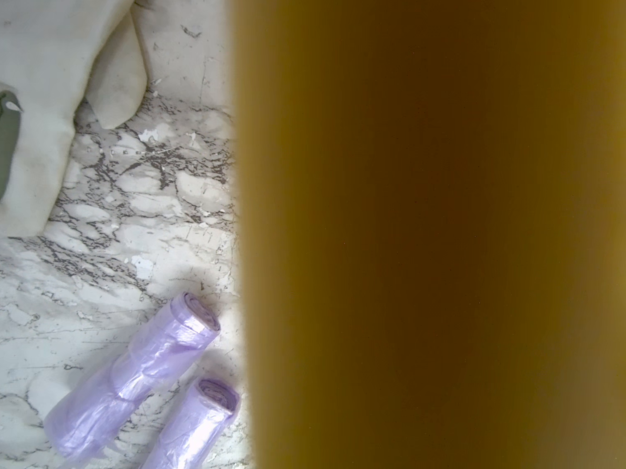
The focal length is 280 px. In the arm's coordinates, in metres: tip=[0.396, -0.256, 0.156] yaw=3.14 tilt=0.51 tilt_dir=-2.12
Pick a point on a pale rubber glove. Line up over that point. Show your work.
Pale rubber glove: at (23, 80)
Spot straight below the gripper: (291, 284)
Offset right in the picture ≈ -0.162 m
Offset up in the picture ≈ 0.132 m
Picture right, in the arm's axes = (cos(yaw), sin(yaw)) = (cos(3.14), sin(3.14)) = (-1.000, 0.002)
Picture up, in the arm's axes = (-sin(yaw), cos(yaw)) = (-0.002, -1.000)
Move = offset right × picture right + offset up × picture up = -0.162 × (-1.000, 0.002) + 0.132 × (-0.002, -1.000) = (0.162, -0.132) m
Target = tip + move = (0.396, -0.256) + (0.162, -0.132) = (0.558, -0.388) m
Distance to move = √(0.162² + (-0.132)²) = 0.209 m
Lined up to begin with (within 0.02 m)? 0.209 ≥ 0.02, so no
